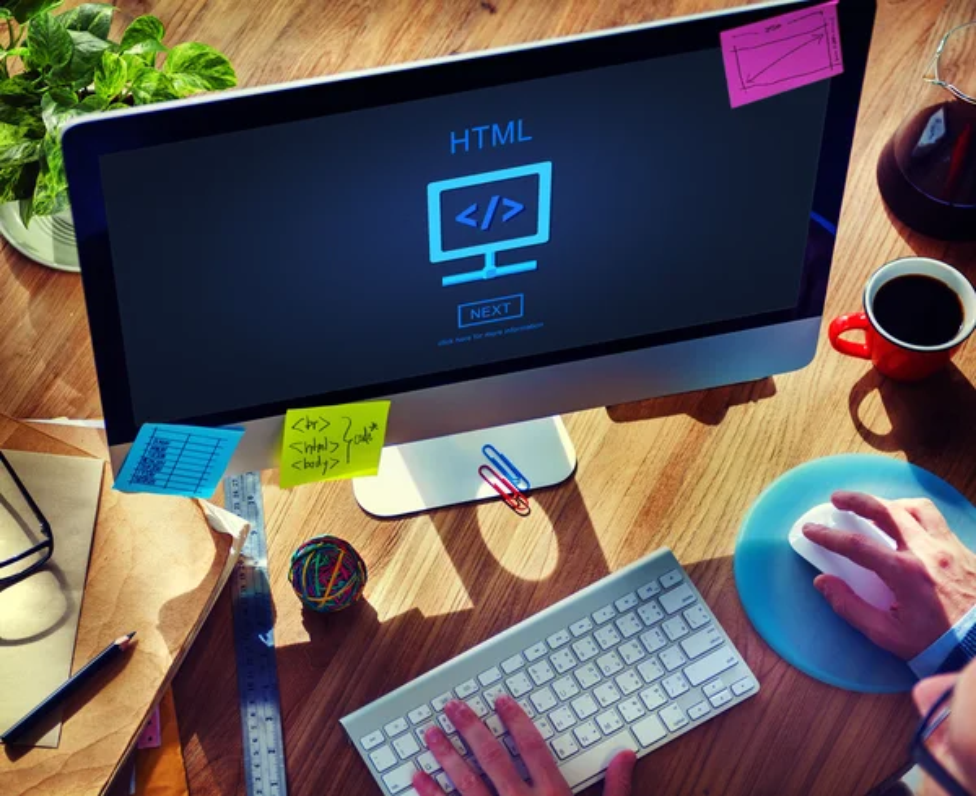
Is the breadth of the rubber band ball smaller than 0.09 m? yes
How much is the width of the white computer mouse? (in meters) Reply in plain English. 0.05 m
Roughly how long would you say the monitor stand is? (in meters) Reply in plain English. Looks like 0.17 m.
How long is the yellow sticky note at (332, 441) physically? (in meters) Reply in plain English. I'd put the yellow sticky note at (332, 441) at 0.08 m.
